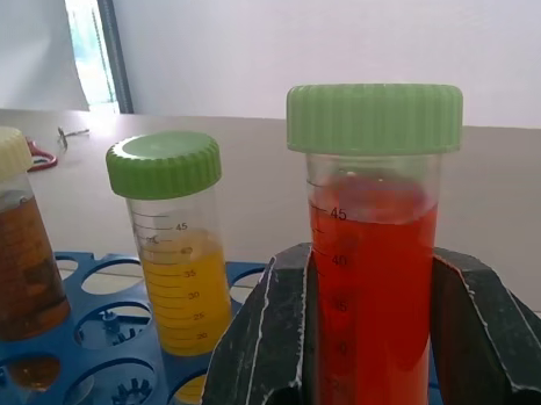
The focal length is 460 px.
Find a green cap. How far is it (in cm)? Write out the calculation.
Pixel: (167, 165)
Edge pixels: (110, 175), (218, 156)
Apparent span = sqrt((218 - 110)^2 + (175 - 156)^2) = 110 px
Actual span: about 3.3 cm
Depth = focal length * actual span / apparent span = 460 * 3.3 / 110 = 13.8 cm
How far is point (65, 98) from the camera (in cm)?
91.2
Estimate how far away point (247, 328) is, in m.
0.066
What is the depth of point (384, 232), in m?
0.079
